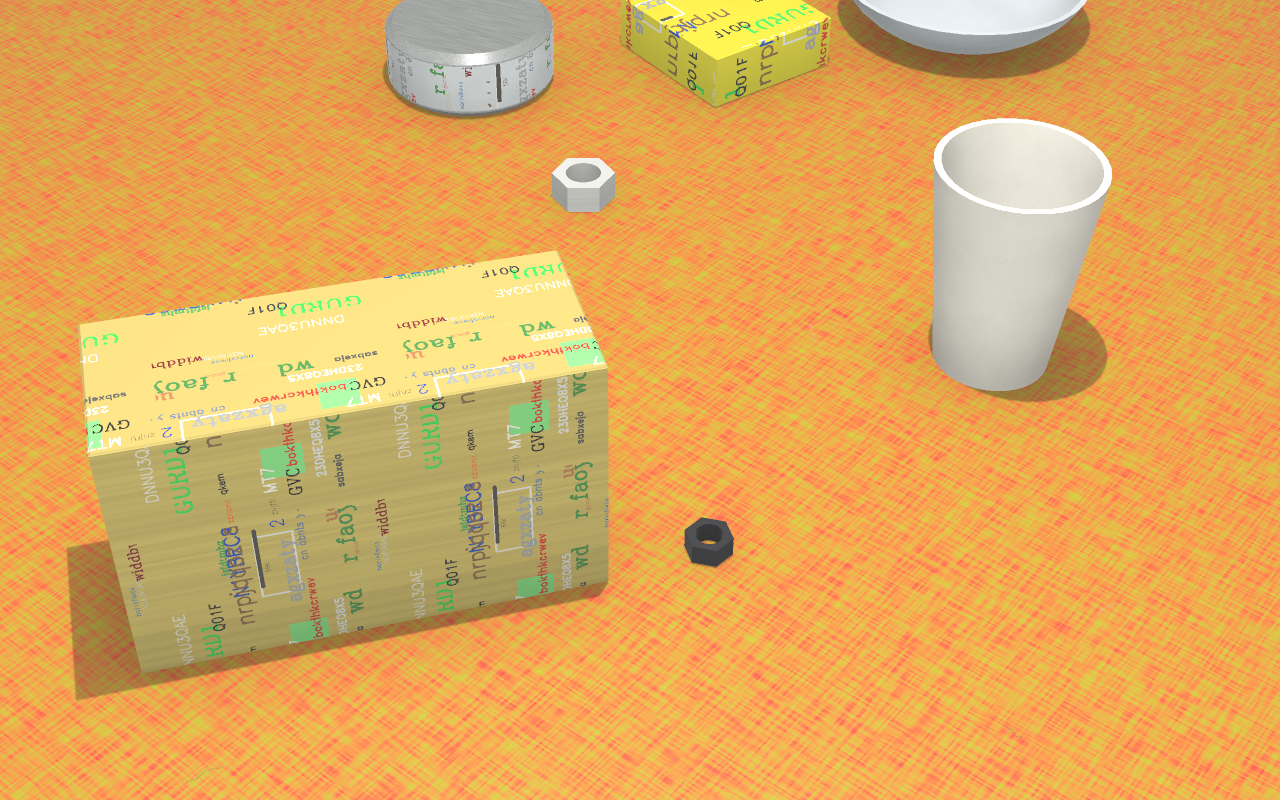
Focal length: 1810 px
Comparing the cup at column 1008, row 250 and point column 385, row 426, the more distant object is the cup at column 1008, row 250.
In this image, the depth of the box at column 727, row 42 is roughly 91 cm.
Between point column 757, row 599 and the cup at column 1008, row 250, the distance is 17 cm.
Of the two, the can at column 469, row 54 and point column 724, row 553, the one nearest the camera is point column 724, row 553.
As for point column 1035, row 484 and the nut at column 583, row 184, the farther away is the nut at column 583, row 184.
The distance from the camera to point column 757, row 599 is 65 cm.
Seen from the camera, of point column 588, row 200 and point column 444, row 474 the further one is point column 588, row 200.
The distance from the camera to point column 689, row 25 is 92 cm.
